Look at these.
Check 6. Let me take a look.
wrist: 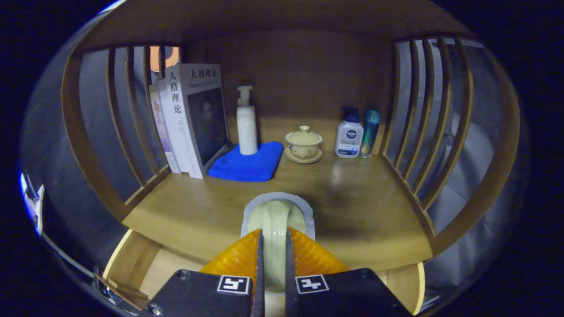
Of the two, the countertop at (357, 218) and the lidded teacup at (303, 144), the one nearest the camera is the countertop.
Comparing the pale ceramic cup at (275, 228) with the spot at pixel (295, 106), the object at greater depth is the spot at pixel (295, 106).
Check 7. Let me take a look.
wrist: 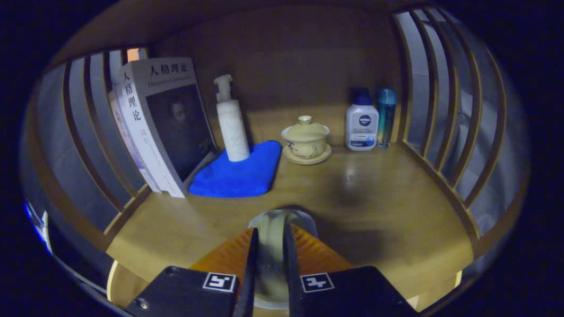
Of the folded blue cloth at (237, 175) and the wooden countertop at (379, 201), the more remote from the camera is the folded blue cloth.
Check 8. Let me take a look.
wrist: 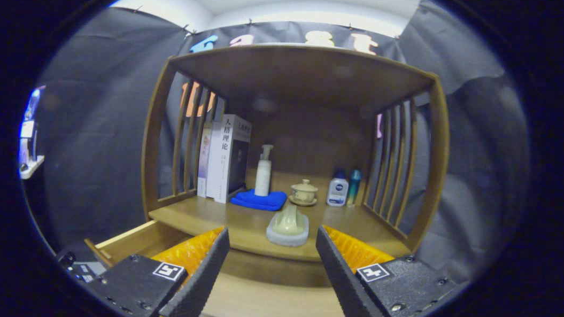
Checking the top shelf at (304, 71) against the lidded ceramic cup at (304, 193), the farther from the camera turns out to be the lidded ceramic cup.
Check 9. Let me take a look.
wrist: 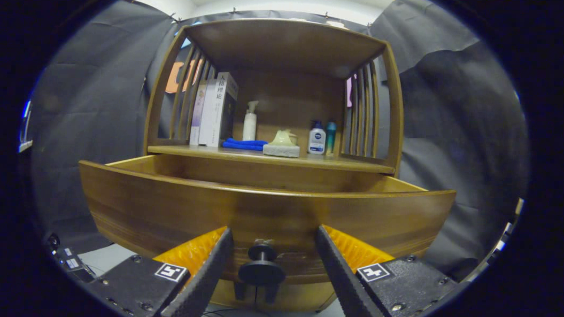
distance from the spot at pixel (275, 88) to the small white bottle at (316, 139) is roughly 26.8 centimetres
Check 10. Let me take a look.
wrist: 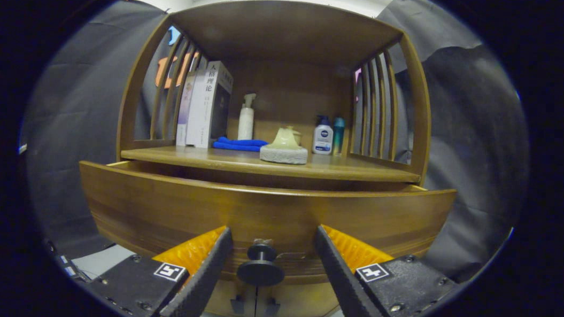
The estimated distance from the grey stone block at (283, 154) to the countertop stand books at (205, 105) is 29.0 centimetres.
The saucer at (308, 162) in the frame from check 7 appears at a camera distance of 28.9 centimetres.
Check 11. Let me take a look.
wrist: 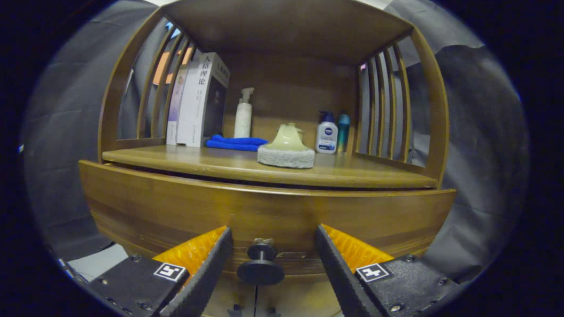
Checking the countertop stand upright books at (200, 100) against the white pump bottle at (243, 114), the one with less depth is the countertop stand upright books.
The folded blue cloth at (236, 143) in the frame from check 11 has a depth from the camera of 36.8 centimetres.
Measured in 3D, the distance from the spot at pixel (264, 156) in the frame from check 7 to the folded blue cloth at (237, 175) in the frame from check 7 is 7.1 centimetres.
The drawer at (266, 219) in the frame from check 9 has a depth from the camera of 13.9 centimetres.
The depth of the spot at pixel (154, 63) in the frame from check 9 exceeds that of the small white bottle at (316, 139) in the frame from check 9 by 24.3 centimetres.
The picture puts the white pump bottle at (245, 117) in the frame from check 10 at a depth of 50.9 centimetres.
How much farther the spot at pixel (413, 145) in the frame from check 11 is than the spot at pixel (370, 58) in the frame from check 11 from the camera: 35.2 centimetres.
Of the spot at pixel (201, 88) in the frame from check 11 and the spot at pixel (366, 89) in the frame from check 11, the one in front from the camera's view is the spot at pixel (201, 88) in the frame from check 11.
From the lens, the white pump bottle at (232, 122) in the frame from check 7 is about 31.2 centimetres away.
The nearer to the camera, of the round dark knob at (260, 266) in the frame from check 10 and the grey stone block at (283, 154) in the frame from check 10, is the round dark knob.
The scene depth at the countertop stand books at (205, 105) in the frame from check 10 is 39.0 centimetres.
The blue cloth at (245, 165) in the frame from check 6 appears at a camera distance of 36.1 centimetres.
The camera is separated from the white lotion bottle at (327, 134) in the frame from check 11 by 49.2 centimetres.
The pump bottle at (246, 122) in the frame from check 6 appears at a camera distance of 40.1 centimetres.
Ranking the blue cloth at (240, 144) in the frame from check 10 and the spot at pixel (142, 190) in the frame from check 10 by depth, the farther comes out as the blue cloth at (240, 144) in the frame from check 10.
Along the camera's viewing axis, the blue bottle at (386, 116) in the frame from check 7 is 29.0 centimetres out.
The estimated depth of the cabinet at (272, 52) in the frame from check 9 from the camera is 45.8 centimetres.
